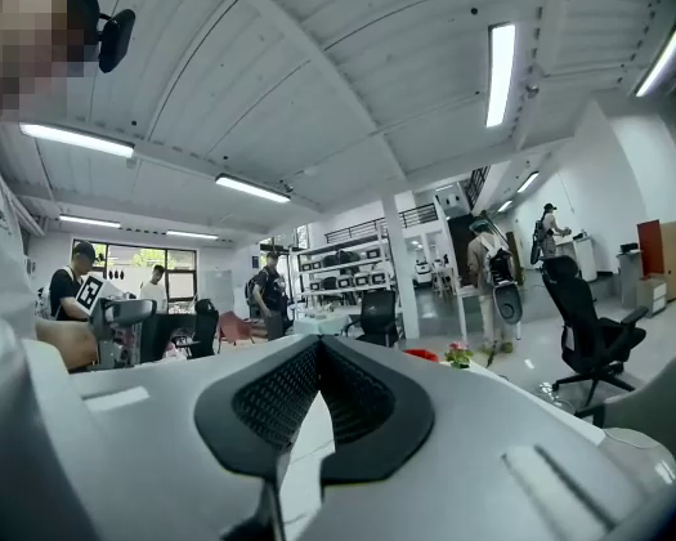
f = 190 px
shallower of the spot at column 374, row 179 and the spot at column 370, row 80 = the spot at column 370, row 80
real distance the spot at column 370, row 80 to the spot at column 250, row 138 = 148 cm
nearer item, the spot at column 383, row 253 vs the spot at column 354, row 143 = the spot at column 354, row 143
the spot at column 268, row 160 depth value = 232 cm
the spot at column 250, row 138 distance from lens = 182 cm
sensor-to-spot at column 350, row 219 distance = 584 cm
